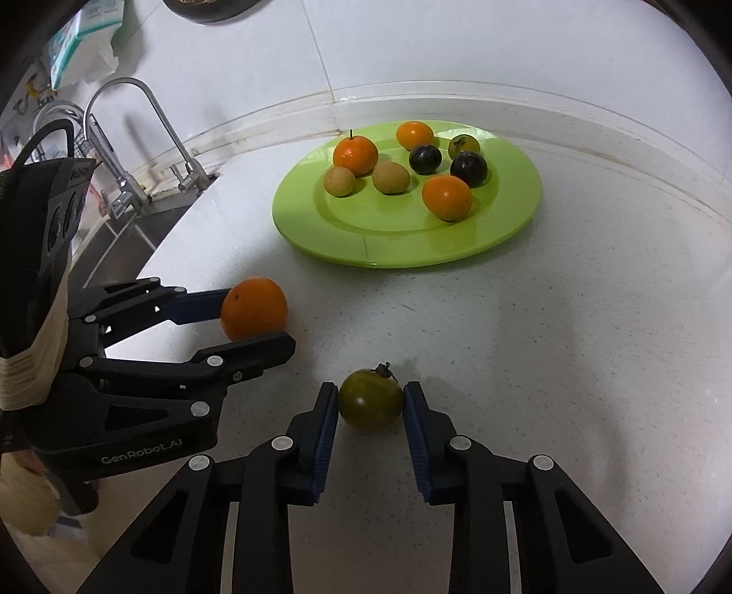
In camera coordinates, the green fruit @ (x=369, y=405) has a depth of 10.8 cm.
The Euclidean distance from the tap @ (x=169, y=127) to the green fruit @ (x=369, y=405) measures 44.5 cm.
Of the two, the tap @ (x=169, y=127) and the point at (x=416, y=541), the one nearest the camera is the point at (x=416, y=541).
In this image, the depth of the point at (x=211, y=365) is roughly 10.0 cm.
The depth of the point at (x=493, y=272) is 15.6 cm.
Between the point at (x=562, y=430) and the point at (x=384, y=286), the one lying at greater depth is the point at (x=384, y=286).
